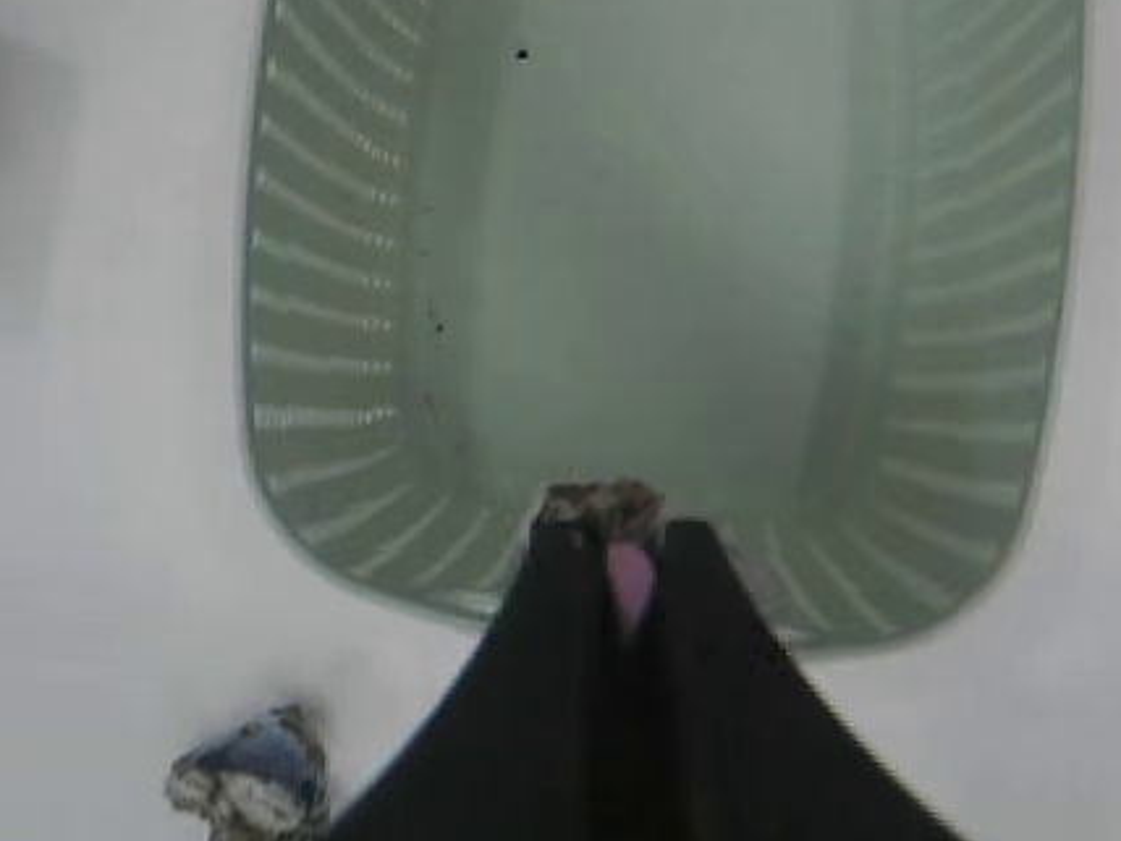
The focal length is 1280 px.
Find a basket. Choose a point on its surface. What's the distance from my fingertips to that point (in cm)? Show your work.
Where the fingertips would meet: at (617, 561), depth ≈ 12.1 cm
Basket: at (671, 72), depth ≈ 33.7 cm
Ahead = object depth - fingertip depth = 33.7 - 12.1 = 21.6 cm
Right of the fingertips ≈ 1.2 cm
Down from the fingertips ≈ -8.3 cm
Distance = √(ahead² + right² + down²) = √(21.6² + 1.2² + (-8.3)²) = 23.2 cm
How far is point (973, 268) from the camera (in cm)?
29.3
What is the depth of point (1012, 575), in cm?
31.6
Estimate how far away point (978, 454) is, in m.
0.263
